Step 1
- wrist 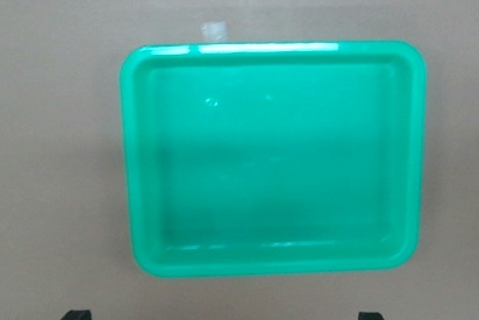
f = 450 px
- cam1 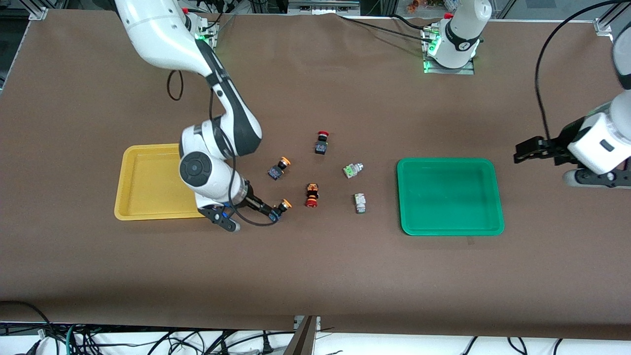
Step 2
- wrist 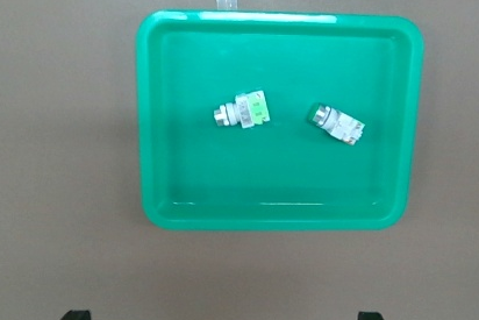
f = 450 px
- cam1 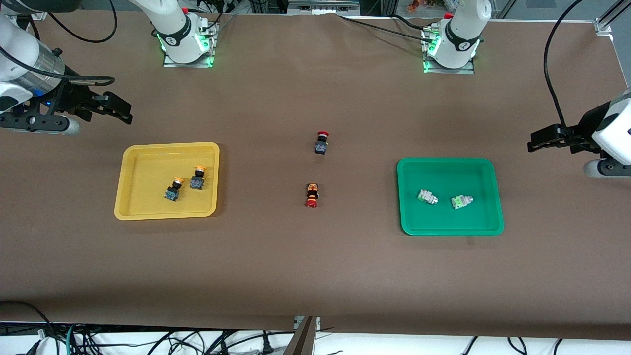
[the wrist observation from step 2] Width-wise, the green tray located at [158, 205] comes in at 332 millimeters.
